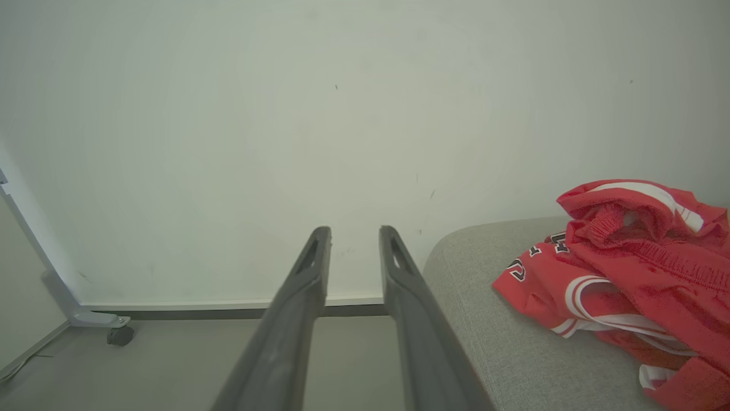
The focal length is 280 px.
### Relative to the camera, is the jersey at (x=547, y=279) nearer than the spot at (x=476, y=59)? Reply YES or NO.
YES

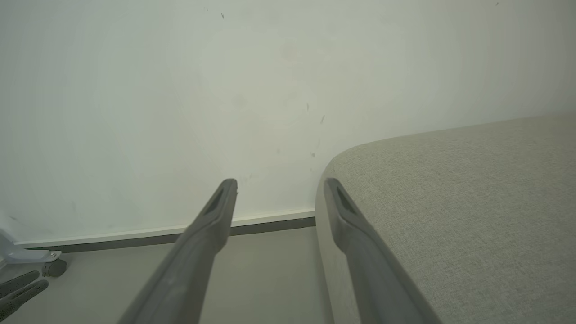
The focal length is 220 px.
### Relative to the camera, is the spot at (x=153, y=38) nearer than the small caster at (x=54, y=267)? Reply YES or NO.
YES

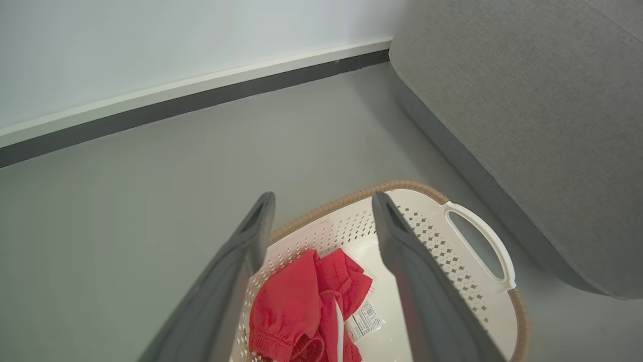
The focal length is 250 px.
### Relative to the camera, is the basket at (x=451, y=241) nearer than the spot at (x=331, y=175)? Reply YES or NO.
YES

